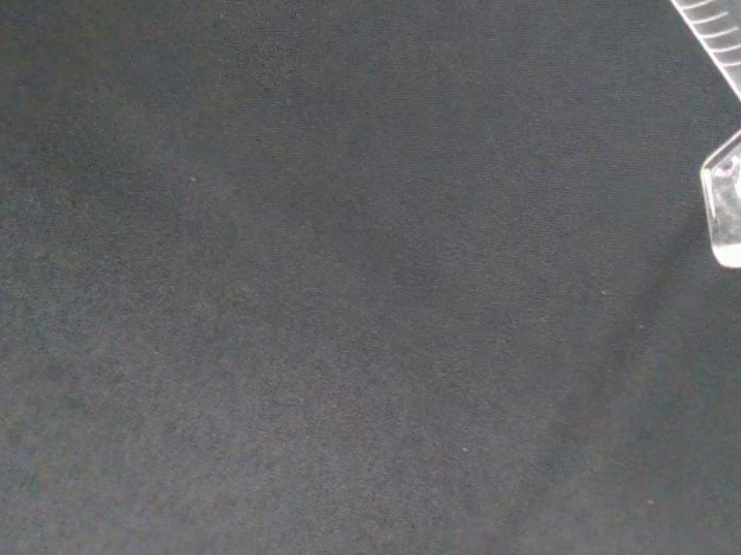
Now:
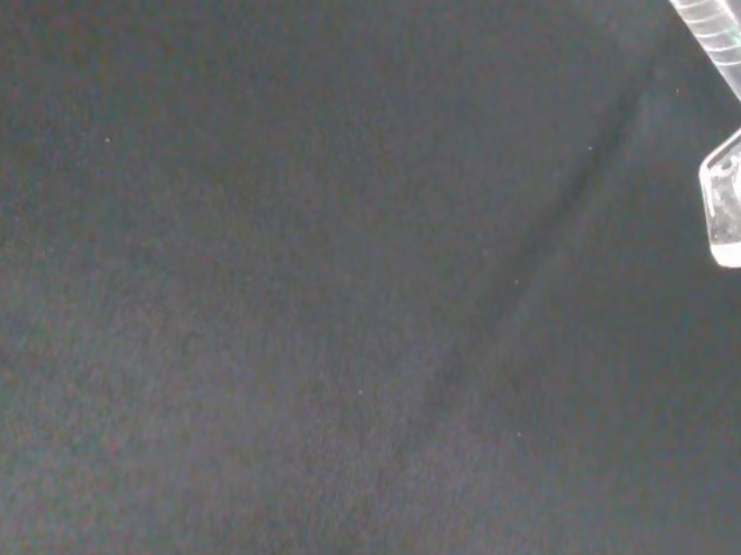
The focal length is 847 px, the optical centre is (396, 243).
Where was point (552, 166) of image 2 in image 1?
[675, 190]
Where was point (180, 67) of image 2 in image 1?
[265, 99]
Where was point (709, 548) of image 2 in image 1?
out of view
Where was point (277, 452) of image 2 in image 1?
[378, 512]
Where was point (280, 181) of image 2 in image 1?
[372, 215]
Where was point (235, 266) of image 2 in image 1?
[327, 307]
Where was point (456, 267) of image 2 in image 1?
[569, 306]
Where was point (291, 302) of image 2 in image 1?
[387, 346]
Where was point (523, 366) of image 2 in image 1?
[652, 417]
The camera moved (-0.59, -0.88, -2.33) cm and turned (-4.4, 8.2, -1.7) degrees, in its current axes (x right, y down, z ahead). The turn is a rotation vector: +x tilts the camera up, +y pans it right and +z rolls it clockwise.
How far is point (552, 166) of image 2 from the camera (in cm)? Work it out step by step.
Match in image 1: (675, 190)
Lens distortion: small
Without the rotation = (675, 190) rotated by (4.4, -8.2, 1.7) degrees = (550, 134)
Parallax in y = 134 - 166 = -32 px
Pixels from centre = 134 - 243 = -109 px
Depth = (focal length * move down - pixels from centre * move ahead) / parallax = (847 * (-0.88) - (-109) * (-2.33)) / (-32) = (-745.36 - 253.97) / (-32) = -999.33 / (-32) = 31.2 cm
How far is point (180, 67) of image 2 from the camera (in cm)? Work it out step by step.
Match in image 1: (265, 99)
Lens distortion: small
Without the rotation = (265, 99) rotated by (4.4, -8.2, 1.7) degrees = (139, 19)
Parallax in y = 19 - 67 = -48 px
Pixels from centre = 19 - 243 = -224 px
Depth = (focal length * move down - pixels from centre * move ahead) / parallax = (847 * (-0.88) - (-224) * (-2.33)) / (-48) = (-745.36 - 521.92) / (-48) = -1267.28 / (-48) = 26.4 cm
